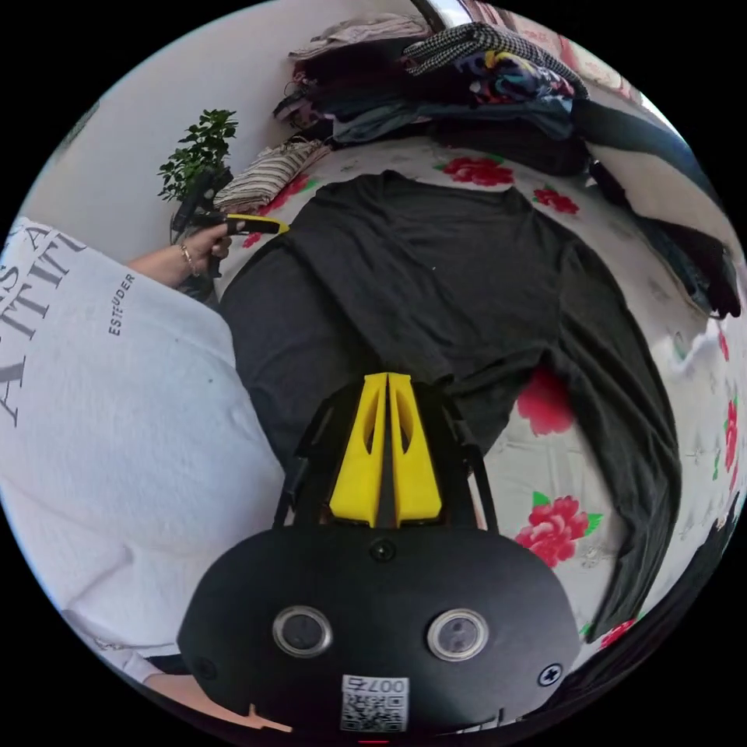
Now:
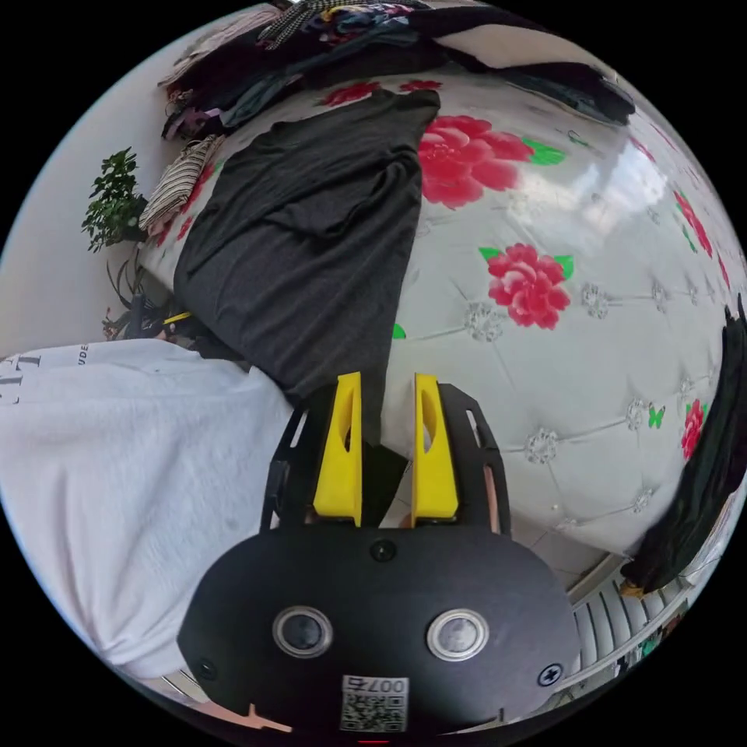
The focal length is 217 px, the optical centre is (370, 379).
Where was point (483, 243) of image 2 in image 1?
[540, 488]
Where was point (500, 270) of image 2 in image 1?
[538, 519]
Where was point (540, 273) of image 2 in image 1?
[567, 528]
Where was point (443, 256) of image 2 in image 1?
[499, 486]
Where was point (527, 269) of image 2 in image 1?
[559, 523]
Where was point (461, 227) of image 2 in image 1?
[532, 461]
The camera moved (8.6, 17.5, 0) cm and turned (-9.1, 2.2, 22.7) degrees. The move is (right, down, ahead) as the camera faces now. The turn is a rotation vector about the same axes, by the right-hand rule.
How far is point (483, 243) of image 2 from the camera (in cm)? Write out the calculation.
Match in image 1: (540, 488)
Lens distortion: too large to triangulate
Depth by eye ≈ 21.4 cm
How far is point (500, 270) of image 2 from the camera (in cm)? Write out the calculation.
Match in image 1: (538, 519)
Lens distortion: too large to triangulate
Depth by eye ≈ 21.0 cm
